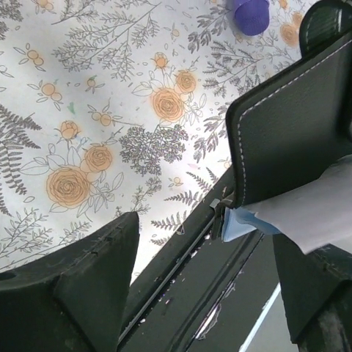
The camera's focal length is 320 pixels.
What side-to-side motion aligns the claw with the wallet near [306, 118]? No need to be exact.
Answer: right 4 cm
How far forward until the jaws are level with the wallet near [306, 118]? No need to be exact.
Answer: 1 cm
